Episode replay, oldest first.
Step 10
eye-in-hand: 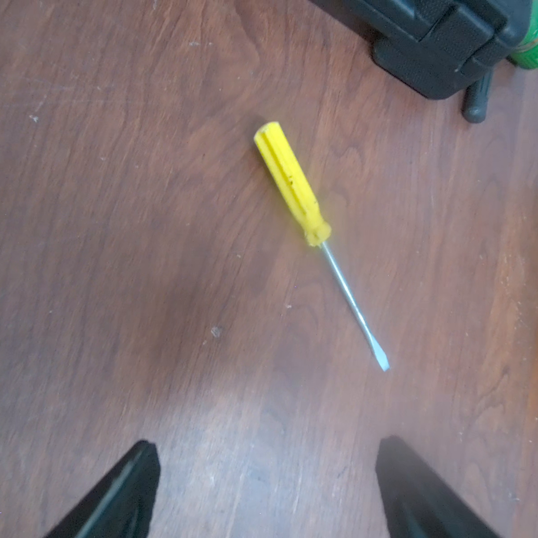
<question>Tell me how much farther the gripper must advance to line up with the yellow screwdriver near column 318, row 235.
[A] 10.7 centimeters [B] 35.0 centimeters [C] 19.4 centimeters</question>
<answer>A</answer>
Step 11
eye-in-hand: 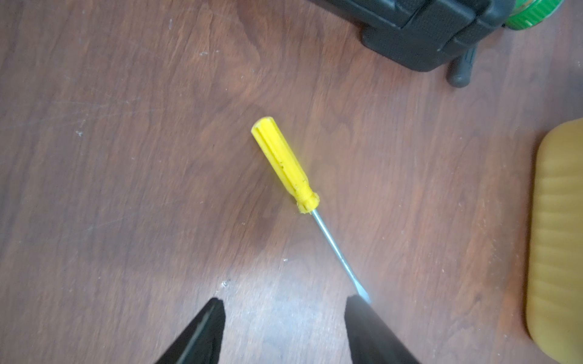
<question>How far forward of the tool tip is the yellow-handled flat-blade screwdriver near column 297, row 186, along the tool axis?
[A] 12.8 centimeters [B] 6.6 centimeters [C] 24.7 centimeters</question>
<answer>B</answer>
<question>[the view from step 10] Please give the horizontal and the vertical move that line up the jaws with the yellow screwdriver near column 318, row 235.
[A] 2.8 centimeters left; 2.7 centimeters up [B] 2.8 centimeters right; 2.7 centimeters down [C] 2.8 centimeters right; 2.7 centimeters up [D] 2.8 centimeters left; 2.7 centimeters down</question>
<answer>C</answer>
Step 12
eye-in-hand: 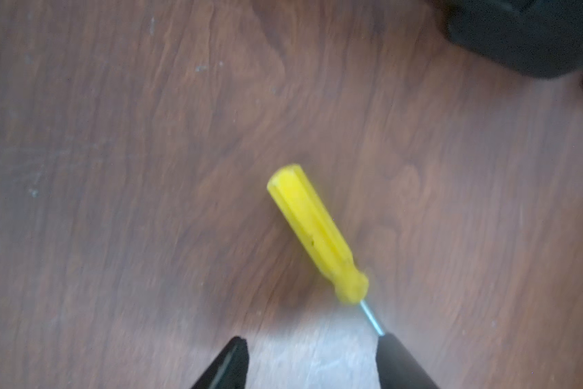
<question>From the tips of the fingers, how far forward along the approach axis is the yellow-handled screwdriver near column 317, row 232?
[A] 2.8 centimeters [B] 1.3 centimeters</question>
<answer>A</answer>
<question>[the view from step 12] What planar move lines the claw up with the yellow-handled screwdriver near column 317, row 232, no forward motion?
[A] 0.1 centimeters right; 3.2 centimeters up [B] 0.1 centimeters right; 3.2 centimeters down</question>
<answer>A</answer>
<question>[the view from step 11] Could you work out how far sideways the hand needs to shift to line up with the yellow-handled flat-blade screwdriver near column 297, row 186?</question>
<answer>0.7 centimeters right</answer>
